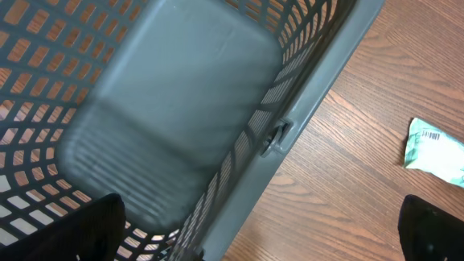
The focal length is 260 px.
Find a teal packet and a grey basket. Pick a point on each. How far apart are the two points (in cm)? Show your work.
Teal packet: pixel (438, 155), depth ≈ 43.2 cm
Grey basket: pixel (217, 48), depth ≈ 41.8 cm
Gap across the image ≈ 40.5 cm
Depth gap = 43.2 - 41.8 = 1.4 cm
Straight-line distance = √(gap across the image² + depth gap²) = √(40.5² + 1.4²) = 40.5 cm
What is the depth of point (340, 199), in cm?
43.6
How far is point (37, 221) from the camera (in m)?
0.309
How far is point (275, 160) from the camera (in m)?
0.163
